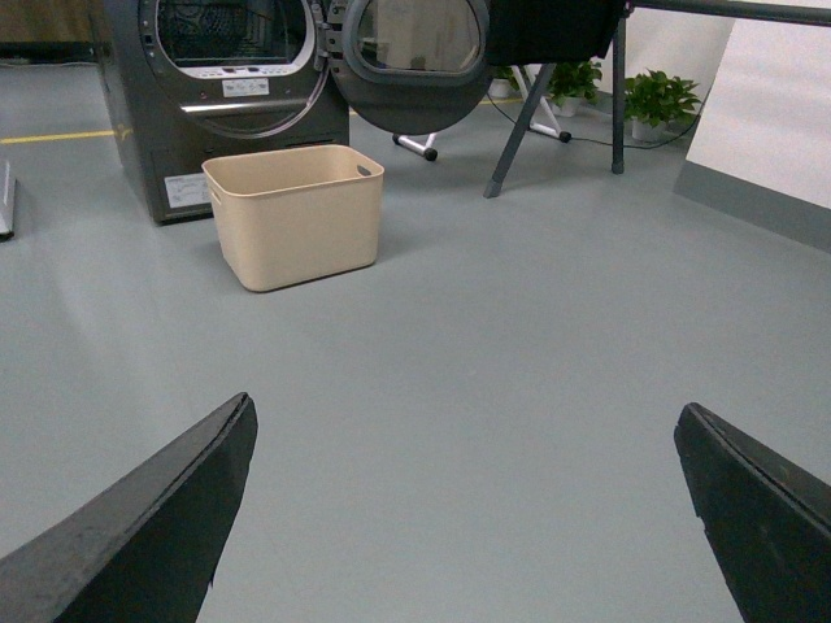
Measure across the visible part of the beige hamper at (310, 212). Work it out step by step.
Real size ≈ 38.0 cm
Endpoints: (217, 228), (379, 201)
Apparent size = √((379 - 217)² + (228 - 201)²) = 164 px
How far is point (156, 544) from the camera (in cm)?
6.9
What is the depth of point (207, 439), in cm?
8.3
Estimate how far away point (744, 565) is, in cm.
8.0
